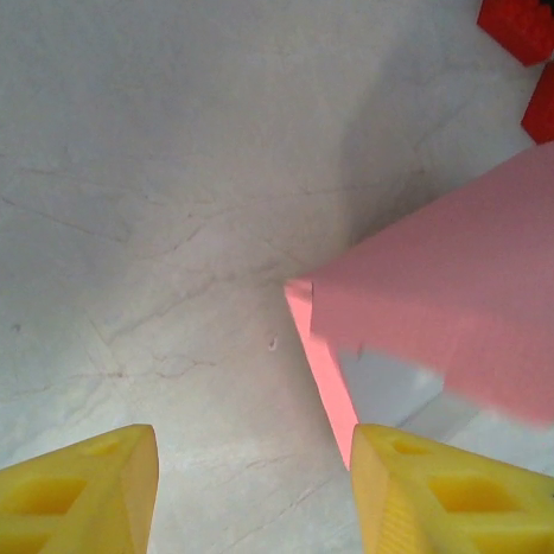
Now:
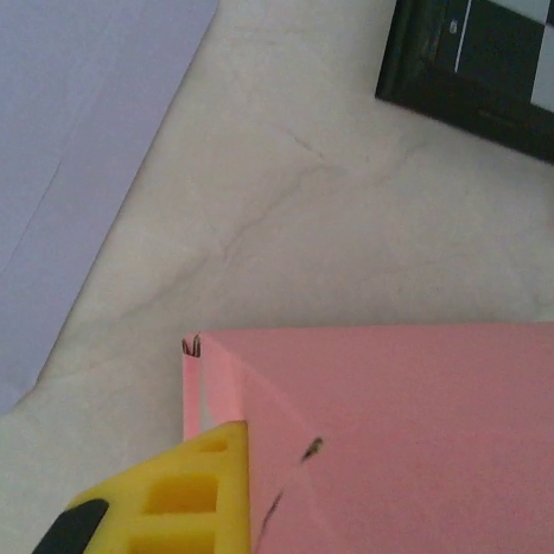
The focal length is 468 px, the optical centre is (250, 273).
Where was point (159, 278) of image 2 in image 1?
out of view
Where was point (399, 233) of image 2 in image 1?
out of view
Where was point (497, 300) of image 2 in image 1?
[421, 49]
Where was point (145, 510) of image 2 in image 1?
on the gripper
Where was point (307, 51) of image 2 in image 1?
out of view
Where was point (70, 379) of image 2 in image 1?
out of view
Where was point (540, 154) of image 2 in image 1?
out of view
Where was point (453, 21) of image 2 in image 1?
out of view
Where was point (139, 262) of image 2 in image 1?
out of view
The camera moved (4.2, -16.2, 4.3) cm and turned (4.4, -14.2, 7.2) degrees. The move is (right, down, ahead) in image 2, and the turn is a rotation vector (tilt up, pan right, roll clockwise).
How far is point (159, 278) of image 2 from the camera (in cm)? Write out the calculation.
In image 1: out of view, so can't triangulate
Estimated depth ≈ 21.0 cm
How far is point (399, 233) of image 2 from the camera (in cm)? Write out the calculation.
In image 1: out of view, so can't triangulate
Estimated depth ≈ 23.7 cm
